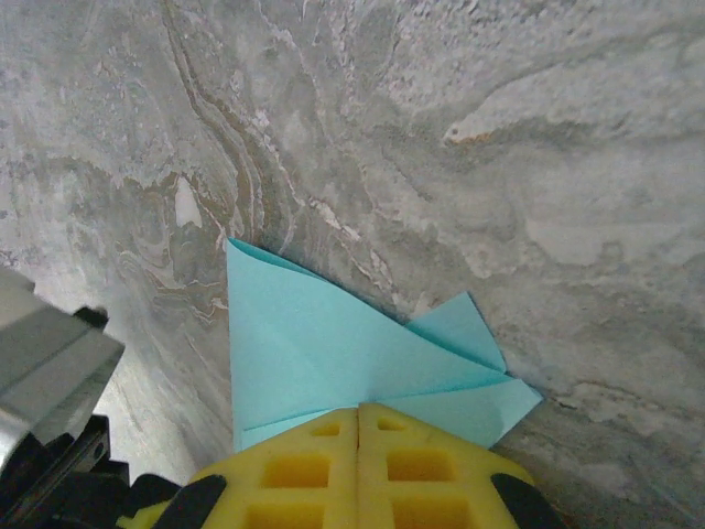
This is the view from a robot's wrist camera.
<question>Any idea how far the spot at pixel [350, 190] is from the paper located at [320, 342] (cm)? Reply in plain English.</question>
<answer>Measured point to point, the spot at pixel [350, 190] and the paper located at [320, 342] are 3.6 cm apart.</answer>
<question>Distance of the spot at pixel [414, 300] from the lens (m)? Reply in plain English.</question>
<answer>The spot at pixel [414, 300] lies at roughly 0.081 m from the camera.</answer>
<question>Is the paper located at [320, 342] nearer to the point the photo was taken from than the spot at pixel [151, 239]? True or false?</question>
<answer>True</answer>
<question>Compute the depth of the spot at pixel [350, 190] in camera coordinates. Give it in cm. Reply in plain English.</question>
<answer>The spot at pixel [350, 190] is at a depth of 8.9 cm.</answer>
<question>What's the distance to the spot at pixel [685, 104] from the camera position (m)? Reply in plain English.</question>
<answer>Along the camera's viewing axis, the spot at pixel [685, 104] is 0.048 m out.</answer>
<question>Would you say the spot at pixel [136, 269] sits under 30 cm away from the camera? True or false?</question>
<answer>True</answer>
